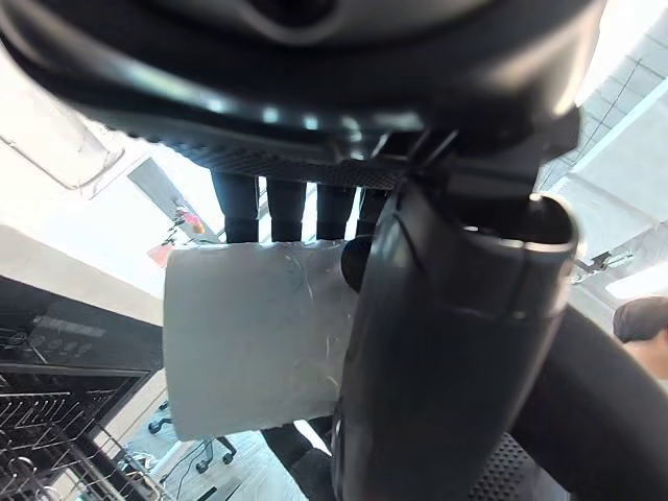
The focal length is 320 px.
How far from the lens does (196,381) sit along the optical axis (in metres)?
0.105

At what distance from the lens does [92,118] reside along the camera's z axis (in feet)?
0.177

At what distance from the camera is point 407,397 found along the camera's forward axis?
6.3 cm

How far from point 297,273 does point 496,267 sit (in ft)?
0.257

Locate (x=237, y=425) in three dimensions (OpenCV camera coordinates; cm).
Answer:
(-3.9, 5.6, 11.0)

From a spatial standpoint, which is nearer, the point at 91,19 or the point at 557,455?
the point at 91,19

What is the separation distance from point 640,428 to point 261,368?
0.099 metres

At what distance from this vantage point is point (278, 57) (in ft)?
0.143

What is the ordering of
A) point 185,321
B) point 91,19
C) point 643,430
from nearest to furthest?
point 91,19
point 643,430
point 185,321

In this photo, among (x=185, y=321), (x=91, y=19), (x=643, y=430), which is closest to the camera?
(x=91, y=19)

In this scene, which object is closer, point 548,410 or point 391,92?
point 391,92

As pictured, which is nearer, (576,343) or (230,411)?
(576,343)

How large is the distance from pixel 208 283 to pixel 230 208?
30mm

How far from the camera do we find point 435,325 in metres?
0.055

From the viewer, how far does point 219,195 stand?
11.5 cm

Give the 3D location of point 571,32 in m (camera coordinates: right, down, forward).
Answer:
(0.030, -0.031, 0.043)

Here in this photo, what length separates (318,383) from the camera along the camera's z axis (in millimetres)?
107

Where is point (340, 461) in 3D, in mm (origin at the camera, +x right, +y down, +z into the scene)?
(-2, 53, 84)

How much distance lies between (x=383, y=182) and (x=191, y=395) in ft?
0.299

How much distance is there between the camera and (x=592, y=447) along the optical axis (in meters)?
0.066

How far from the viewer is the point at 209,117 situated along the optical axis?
0.164ft

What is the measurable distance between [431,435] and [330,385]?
0.156ft

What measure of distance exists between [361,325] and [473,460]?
0.037m
